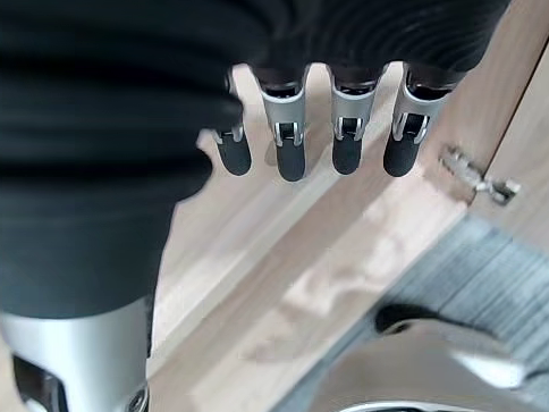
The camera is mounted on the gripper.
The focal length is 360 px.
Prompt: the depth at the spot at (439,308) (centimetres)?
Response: Approximately 59.3 centimetres.

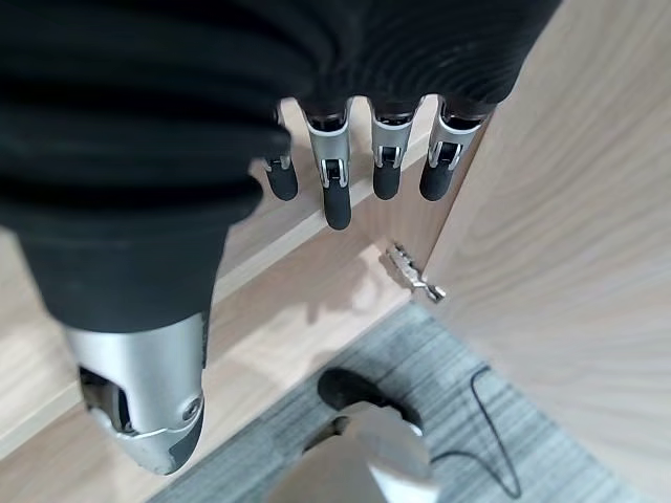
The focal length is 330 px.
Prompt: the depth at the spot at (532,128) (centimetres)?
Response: Approximately 18.4 centimetres.

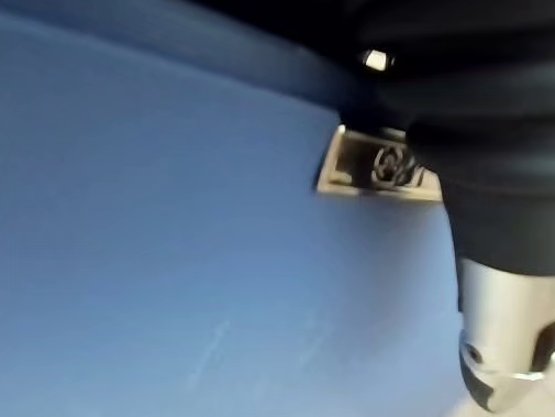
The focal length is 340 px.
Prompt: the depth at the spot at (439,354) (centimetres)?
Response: Approximately 15.4 centimetres.

